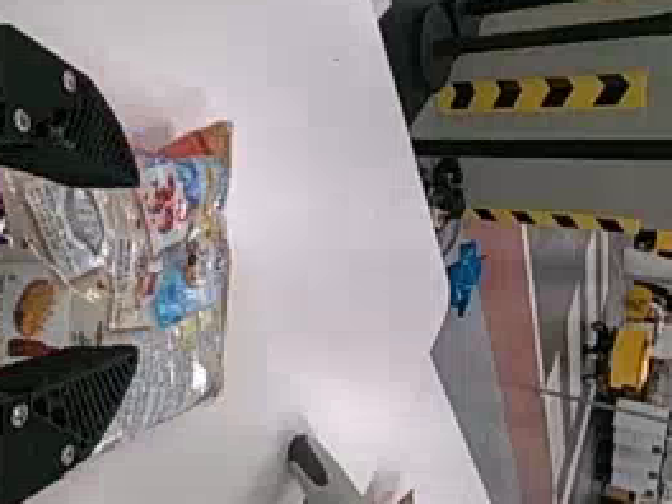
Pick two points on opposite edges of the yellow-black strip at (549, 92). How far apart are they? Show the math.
Physical size ≈ 77.4 cm
Endpoints: (438, 97), (647, 88)
Size in pixels = √((647 - 438)² + (97 - 88)²) = 209 px
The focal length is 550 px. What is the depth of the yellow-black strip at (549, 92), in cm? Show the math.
Distance from the camera = focal length × physical size / size in pixels = 550 × 77.4 / 209 = 203.7 cm
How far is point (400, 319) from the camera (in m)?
0.604
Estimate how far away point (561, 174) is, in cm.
232.0
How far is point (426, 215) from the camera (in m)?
0.619
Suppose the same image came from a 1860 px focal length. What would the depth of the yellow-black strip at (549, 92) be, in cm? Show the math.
Distance from the camera = focal length × physical size / size in pixels = 1860 × 77.4 / 209 = 688.8 cm
